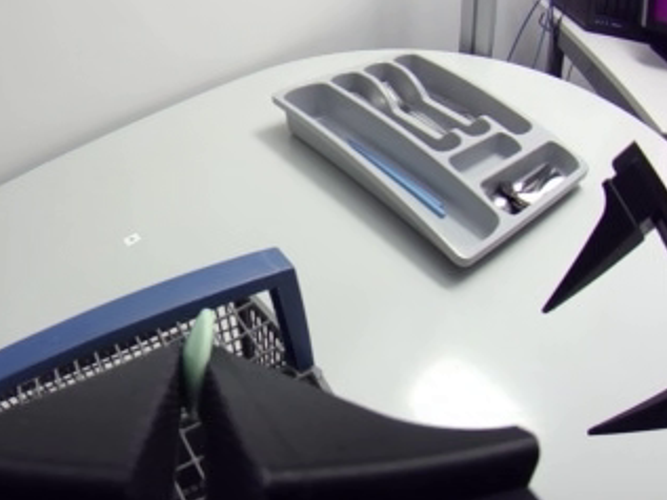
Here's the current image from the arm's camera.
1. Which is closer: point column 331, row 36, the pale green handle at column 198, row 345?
The pale green handle at column 198, row 345
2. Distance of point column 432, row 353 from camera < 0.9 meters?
Yes
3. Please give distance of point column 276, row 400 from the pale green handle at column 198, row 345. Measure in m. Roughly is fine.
0.04 meters
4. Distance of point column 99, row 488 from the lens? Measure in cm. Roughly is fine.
4 centimeters
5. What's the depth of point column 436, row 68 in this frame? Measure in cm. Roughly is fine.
72 centimeters
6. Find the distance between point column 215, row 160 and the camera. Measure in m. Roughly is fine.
0.62 meters
